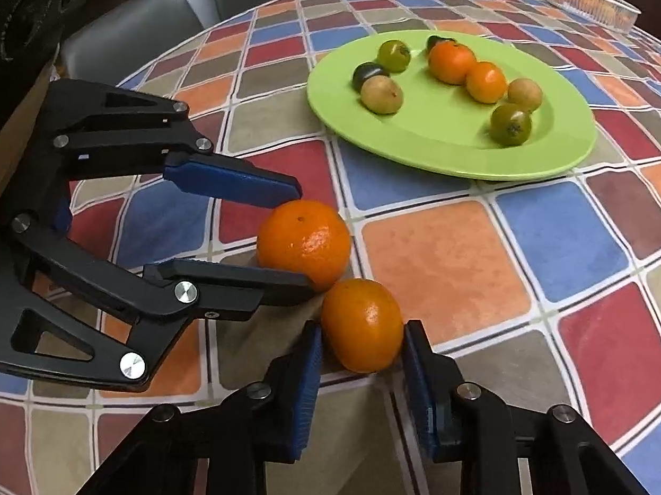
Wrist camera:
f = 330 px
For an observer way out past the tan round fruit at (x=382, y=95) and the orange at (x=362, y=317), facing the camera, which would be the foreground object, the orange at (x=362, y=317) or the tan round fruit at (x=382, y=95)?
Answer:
the tan round fruit
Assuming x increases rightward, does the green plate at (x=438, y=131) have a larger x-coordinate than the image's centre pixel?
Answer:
yes
